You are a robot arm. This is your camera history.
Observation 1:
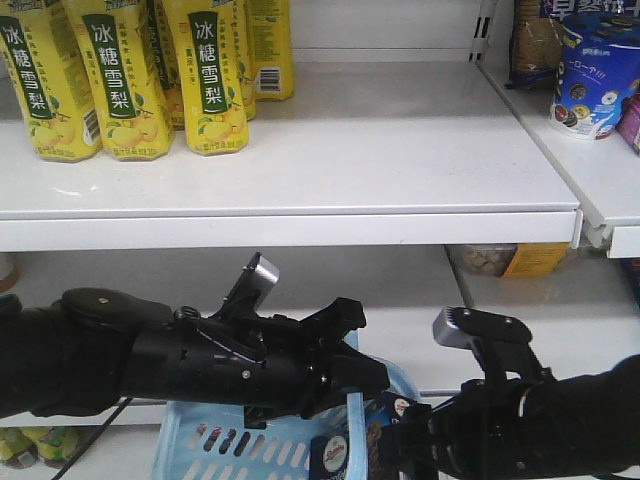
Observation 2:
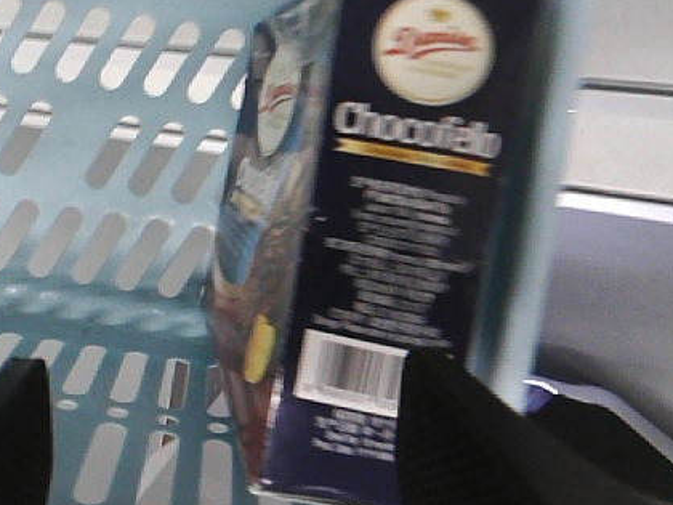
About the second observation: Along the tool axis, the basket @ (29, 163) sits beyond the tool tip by 19.9 centimeters.
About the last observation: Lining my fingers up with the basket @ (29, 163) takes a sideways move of 7.4 centimeters to the left.
